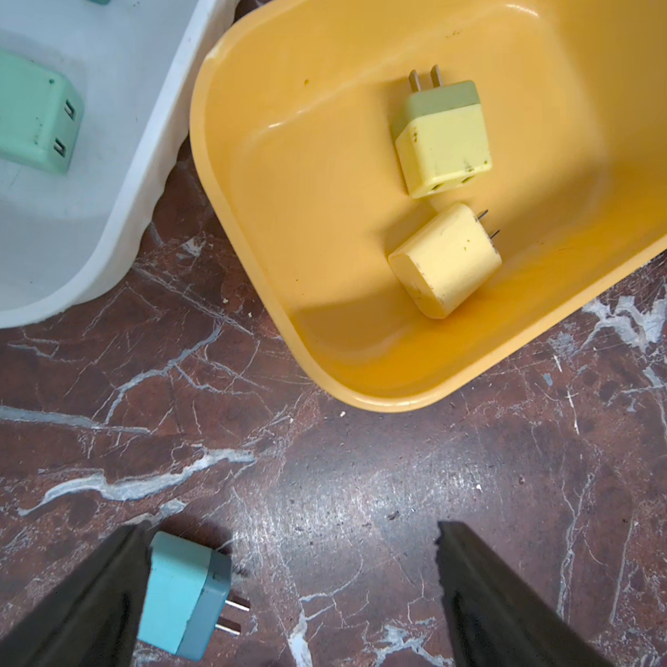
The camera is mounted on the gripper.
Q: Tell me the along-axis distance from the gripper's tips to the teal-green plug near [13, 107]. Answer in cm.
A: In the pointing direction, the distance still to close between the jaws and the teal-green plug near [13, 107] is 13 centimetres.
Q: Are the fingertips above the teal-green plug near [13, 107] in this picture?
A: No.
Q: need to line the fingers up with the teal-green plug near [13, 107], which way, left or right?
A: To grasp the teal-green plug near [13, 107], the jaws have to slide left.
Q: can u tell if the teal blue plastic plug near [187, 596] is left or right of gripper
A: With respect to the fingers, the teal blue plastic plug near [187, 596] is located on the left.
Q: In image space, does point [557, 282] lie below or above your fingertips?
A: In the picture, point [557, 282] is above the fingertips.
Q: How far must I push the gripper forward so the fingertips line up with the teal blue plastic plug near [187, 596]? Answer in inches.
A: Looking down the gripper's axis, the fingertips are behind the teal blue plastic plug near [187, 596] by 2 inches.
